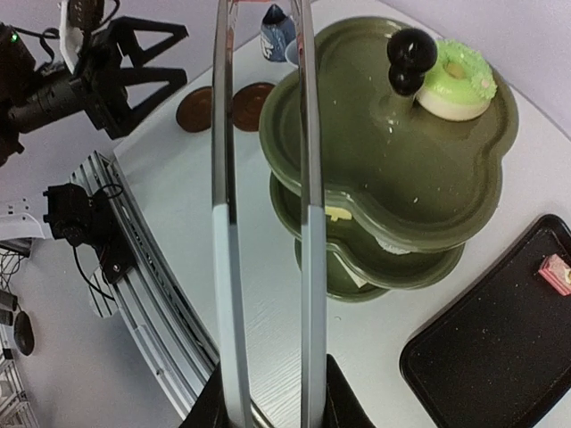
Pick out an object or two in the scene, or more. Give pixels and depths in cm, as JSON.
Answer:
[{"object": "green doughnut", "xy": [455, 80], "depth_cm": 17.6}, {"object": "knob", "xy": [409, 55], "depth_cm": 13.9}]

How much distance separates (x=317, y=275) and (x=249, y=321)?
39.2 centimetres

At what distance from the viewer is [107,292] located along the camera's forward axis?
19.43 inches

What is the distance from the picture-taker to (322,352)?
0.215ft

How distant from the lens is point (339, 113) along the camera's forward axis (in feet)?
0.714

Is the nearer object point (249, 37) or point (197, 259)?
point (197, 259)

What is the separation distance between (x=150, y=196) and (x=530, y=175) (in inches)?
26.80

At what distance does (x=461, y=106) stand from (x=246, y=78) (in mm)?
490

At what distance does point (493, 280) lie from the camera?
0.361 metres

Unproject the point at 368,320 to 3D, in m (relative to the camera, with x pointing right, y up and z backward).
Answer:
(0.122, -0.146, -0.393)

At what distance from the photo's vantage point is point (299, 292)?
42.8 cm

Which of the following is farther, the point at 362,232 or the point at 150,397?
the point at 150,397

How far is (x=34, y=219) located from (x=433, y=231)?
0.511 m

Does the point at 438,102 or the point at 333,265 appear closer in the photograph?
the point at 438,102

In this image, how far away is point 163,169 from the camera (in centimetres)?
55.9

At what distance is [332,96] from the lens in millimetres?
222

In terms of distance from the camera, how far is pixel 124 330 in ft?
1.519

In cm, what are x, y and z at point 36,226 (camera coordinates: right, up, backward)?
(-38.1, -2.0, -37.6)
